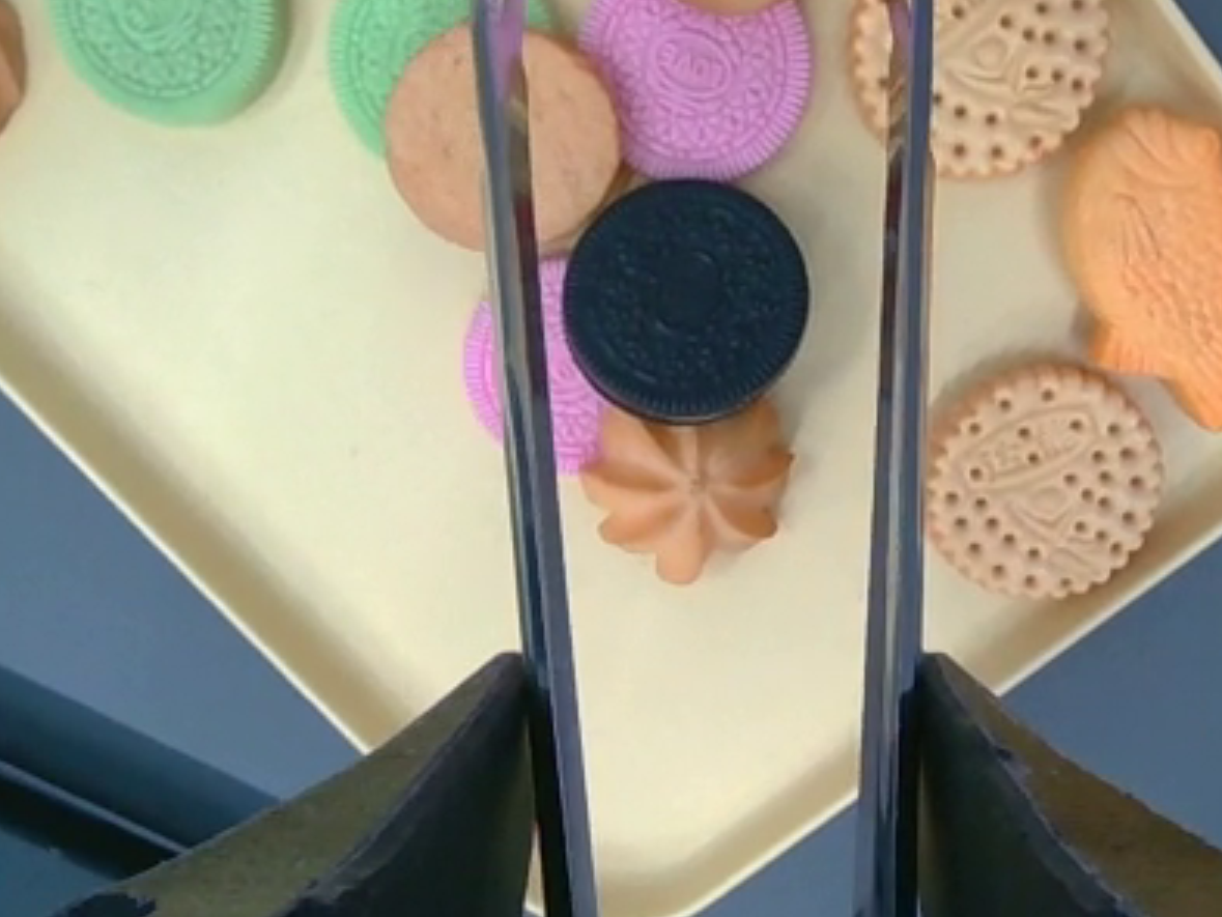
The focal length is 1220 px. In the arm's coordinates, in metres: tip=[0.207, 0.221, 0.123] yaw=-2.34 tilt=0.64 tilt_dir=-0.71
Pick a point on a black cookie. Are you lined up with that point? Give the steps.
Black cookie: at (685, 281)
Going straight down, the gripper lands at: (746, 499)
Gap right in the image ≈ -0.012 m
Gap up in the image ≈ 0.043 m
Image right, in the arm's axes = (cos(yaw), sin(yaw)) = (cos(-2.34), sin(-2.34)) = (-0.696, -0.718)
Image up, in the arm's axes = (-sin(yaw), cos(yaw)) = (0.718, -0.696)
Move = gap right × image right + gap up × image up = -0.012 × (-0.696, -0.718) + 0.043 × (0.718, -0.696) = (0.039, -0.021) m
New position = tip + move = (0.207, 0.221) + (0.039, -0.021) = (0.246, 0.200) m
Length of the move = √(0.039² + (-0.021)²) = 0.044 m
Lined up (within 0.02 m)? 0.044 ≥ 0.02, so no
